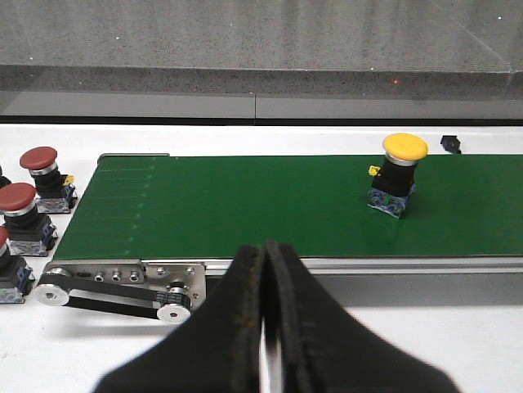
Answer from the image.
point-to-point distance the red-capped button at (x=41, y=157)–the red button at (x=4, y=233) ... 11.1 centimeters
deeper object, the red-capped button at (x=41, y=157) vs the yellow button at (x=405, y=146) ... the red-capped button
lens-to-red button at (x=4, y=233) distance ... 35.2 centimeters
